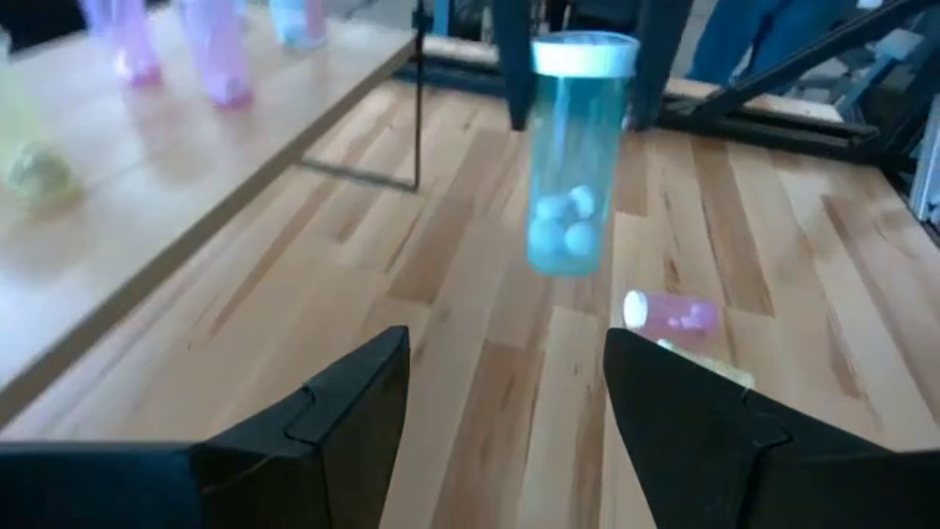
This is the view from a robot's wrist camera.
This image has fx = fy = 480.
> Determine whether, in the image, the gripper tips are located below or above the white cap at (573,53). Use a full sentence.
The gripper tips appear below the white cap at (573,53) in the image.
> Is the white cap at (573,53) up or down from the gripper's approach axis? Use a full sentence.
In the tool frame, the vertical direction toward the white cap at (573,53) is up.
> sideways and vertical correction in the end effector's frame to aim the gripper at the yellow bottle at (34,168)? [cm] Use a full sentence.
Aligning the claw with the yellow bottle at (34,168) in gripper coordinates takes 18.2 centimetres to the left and 2.9 centimetres up.
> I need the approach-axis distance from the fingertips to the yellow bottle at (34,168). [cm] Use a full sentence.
The yellow bottle at (34,168) lies ahead of the gripper tips, along the gripper axis, by 8.9 centimetres.
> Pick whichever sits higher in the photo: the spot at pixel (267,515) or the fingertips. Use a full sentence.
In the photo, the fingertips appear higher than the spot at pixel (267,515).
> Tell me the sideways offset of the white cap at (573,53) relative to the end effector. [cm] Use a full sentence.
Centering the tool tip on the white cap at (573,53) calls for a sideways translation of 1.7 centimetres to the right.
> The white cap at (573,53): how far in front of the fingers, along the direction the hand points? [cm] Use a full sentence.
In the gripper's forward direction, the gap from the tips to the white cap at (573,53) measures 4.3 centimetres.
